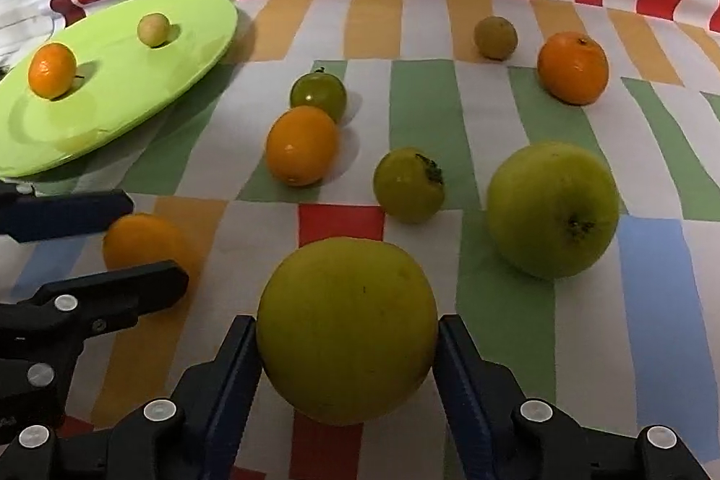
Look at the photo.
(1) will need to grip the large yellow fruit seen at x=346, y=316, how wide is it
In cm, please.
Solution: 4.4
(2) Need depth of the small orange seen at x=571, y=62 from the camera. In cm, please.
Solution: 20.6
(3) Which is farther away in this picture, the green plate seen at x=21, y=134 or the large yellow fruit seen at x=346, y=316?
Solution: green plate
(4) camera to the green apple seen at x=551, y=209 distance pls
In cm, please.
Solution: 13.2
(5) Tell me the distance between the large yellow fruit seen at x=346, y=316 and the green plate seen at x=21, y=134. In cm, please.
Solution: 28.0
